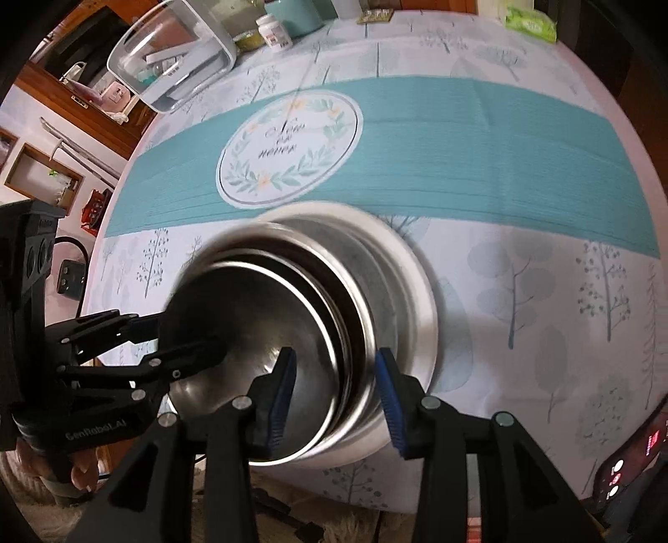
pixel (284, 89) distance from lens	12.0 in.
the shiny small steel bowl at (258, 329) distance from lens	5.1 in.
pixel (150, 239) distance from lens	12.5 in.
